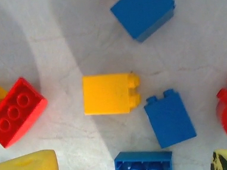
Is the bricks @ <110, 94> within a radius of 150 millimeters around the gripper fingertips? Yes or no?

Yes

